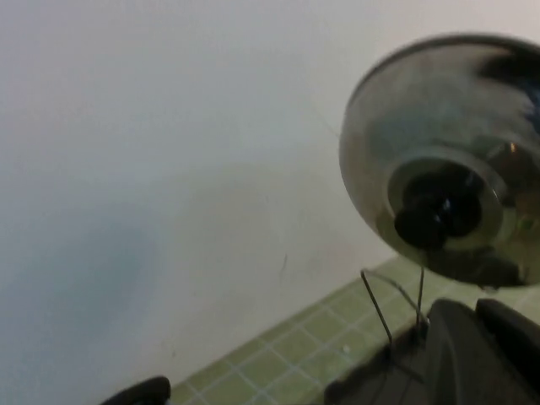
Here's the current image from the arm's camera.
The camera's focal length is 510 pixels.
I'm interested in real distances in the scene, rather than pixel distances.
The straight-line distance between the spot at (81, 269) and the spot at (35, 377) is 97 mm.
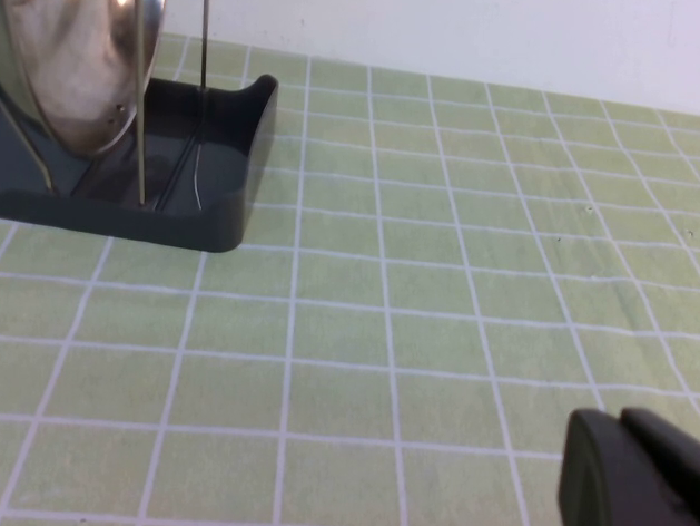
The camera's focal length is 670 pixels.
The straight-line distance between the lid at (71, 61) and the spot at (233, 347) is 177 mm.
